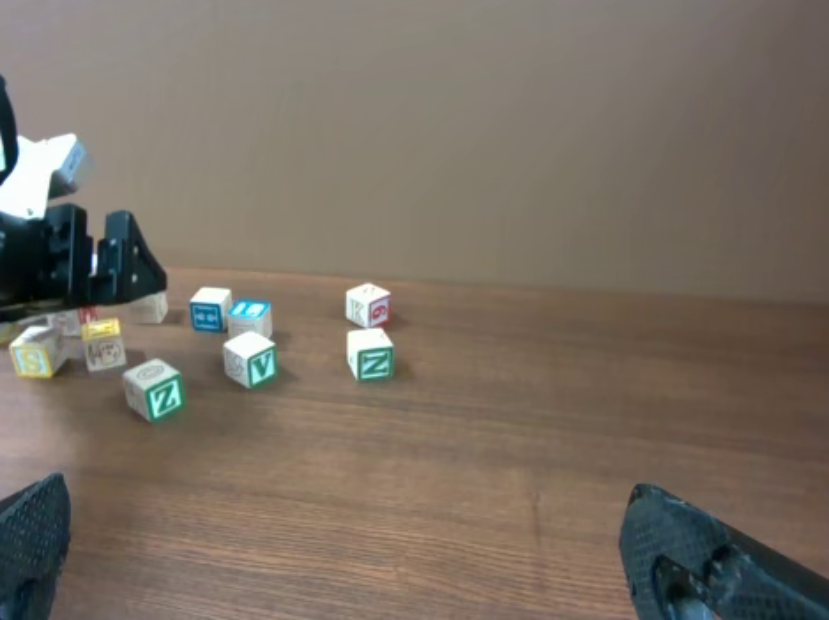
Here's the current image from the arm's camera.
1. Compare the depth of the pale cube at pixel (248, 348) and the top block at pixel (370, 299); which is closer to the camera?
the pale cube
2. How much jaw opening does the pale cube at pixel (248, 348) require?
40 mm
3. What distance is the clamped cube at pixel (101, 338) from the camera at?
463 mm
